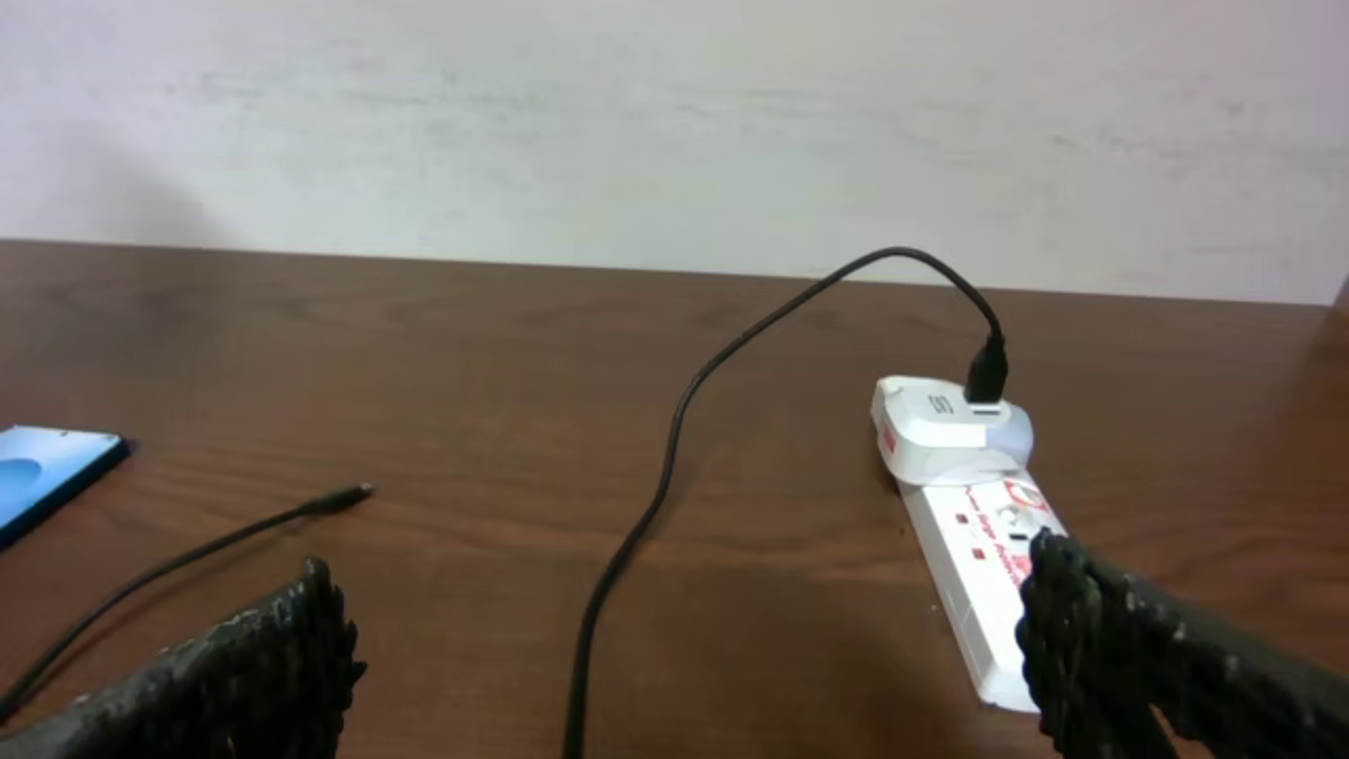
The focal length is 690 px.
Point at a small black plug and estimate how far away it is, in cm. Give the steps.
Position in the image: (985, 380)
Opposite edges: (980, 403), (996, 338)
Apparent size = sqrt((996 - 980)**2 + (403 - 338)**2) = 67 px
Physical size ~ 3.3 cm
Depth = focal length * physical size / apparent size = 690 * 3.3 / 67 = 34.0 cm
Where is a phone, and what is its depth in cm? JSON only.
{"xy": [53, 460], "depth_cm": 35.8}
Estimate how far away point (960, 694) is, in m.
0.266
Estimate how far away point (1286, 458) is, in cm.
40.4
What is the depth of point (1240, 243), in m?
0.579
